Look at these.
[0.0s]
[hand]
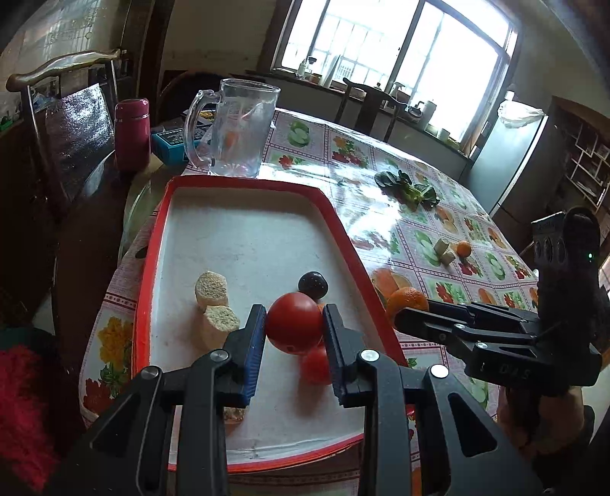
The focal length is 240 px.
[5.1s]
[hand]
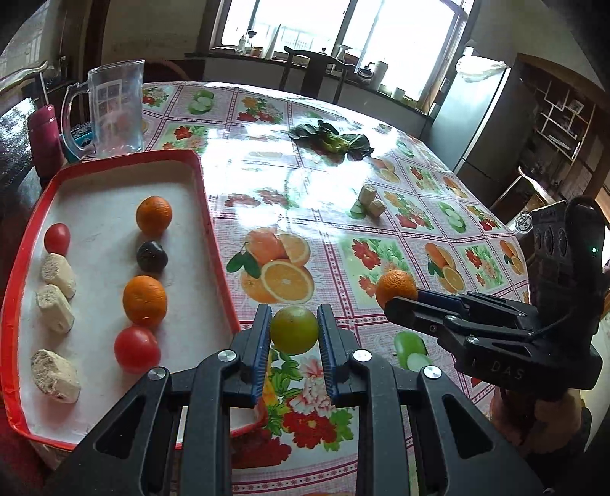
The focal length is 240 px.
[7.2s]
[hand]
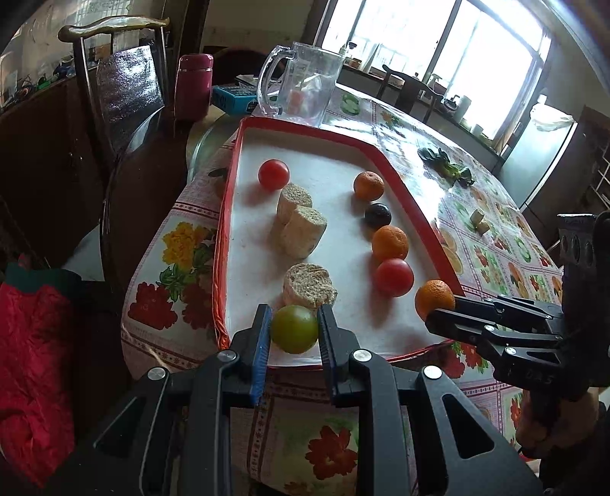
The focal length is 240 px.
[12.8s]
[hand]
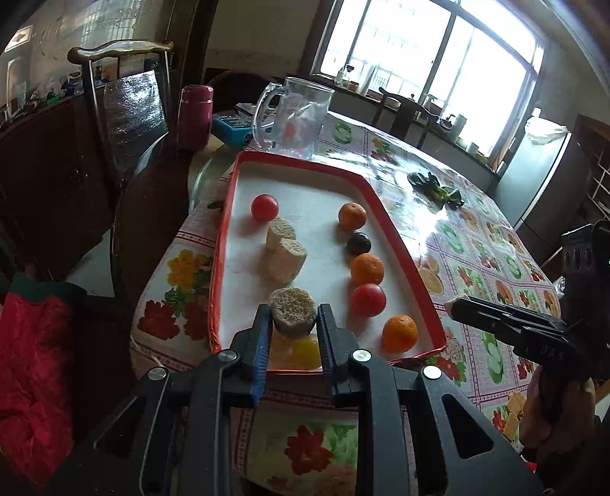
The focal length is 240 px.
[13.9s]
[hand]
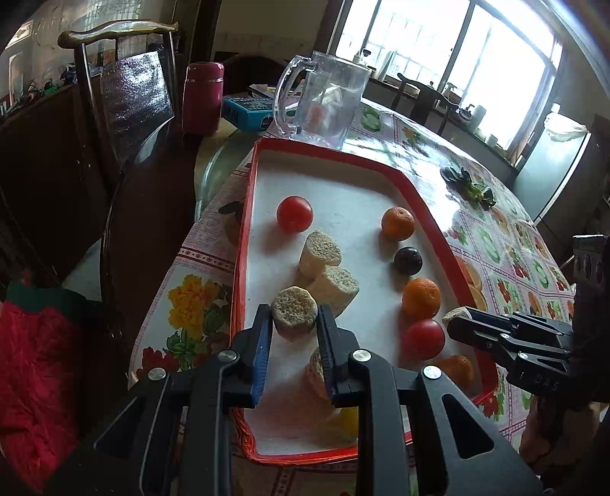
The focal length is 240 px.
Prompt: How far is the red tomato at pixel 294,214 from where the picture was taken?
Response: approx. 19.2 centimetres

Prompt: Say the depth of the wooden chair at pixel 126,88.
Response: approx. 33.7 centimetres

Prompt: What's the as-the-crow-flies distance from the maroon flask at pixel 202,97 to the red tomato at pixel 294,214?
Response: approx. 29.3 centimetres

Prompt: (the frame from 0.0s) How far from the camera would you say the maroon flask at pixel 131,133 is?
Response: approx. 29.5 centimetres

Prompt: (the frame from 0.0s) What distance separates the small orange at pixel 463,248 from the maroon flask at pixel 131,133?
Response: approx. 65.6 centimetres

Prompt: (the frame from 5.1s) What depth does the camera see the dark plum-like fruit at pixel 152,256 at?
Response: approx. 16.2 centimetres

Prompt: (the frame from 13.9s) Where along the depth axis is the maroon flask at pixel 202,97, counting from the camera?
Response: approx. 30.8 centimetres

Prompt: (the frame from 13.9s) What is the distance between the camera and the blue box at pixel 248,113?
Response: approx. 30.6 centimetres

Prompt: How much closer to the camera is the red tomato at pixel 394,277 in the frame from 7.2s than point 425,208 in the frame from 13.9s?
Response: 8.5 centimetres

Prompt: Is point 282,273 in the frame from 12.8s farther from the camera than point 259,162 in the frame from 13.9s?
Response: no

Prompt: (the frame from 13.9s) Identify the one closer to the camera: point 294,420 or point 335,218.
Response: point 294,420

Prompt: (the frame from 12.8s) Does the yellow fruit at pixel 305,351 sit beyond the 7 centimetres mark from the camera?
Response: yes

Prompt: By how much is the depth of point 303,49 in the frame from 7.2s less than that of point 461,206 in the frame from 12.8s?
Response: 27.9 centimetres

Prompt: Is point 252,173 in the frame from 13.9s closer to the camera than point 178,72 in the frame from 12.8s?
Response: yes

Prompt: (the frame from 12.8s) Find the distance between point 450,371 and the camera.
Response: approx. 18.6 centimetres

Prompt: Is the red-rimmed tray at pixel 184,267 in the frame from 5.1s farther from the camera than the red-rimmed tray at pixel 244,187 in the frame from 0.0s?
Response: no

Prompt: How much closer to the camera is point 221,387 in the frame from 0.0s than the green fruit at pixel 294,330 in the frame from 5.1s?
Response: 3.7 centimetres

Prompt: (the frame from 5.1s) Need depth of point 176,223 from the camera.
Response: approx. 21.4 centimetres

